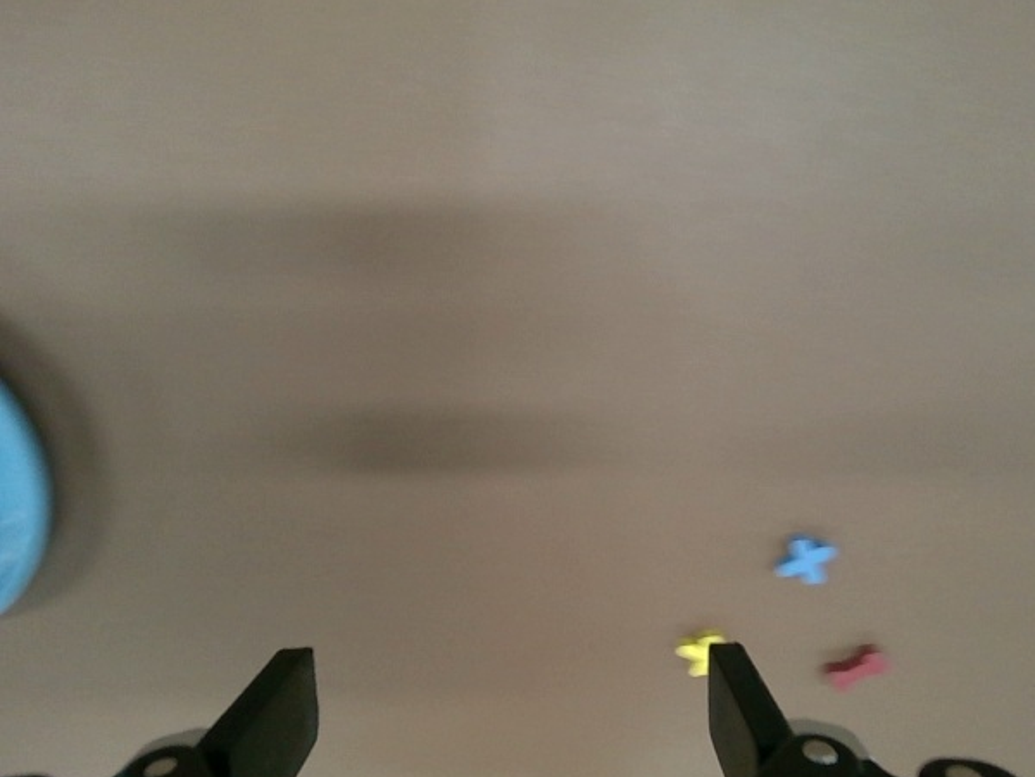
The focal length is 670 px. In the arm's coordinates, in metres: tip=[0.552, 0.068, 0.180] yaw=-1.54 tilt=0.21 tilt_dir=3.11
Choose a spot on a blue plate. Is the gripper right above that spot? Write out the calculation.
Blue plate: at (25, 472)
Where the gripper would land: (535, 417)
Offset right in the picture ≈ -0.247 m
Offset up in the picture ≈ -0.019 m
Picture right, in the arm's axes = (cos(yaw), sin(yaw)) = (cos(-1.54), sin(-1.54)) = (0.031, -1.000)
Picture up, in the arm's axes = (-sin(yaw), cos(yaw)) = (1.000, 0.031)
Move = offset right · picture right + offset up · picture up = -0.247 · (0.031, -1.000) + (-0.019) · (1.000, 0.031) = (-0.027, 0.246) m
Target = tip + move = (0.552, 0.068) + (-0.027, 0.246) = (0.525, 0.314) m
Distance to move = √((-0.027)² + 0.246²) = 0.247 m
Lined up (within 0.02 m)? 0.247 ≥ 0.02, so no
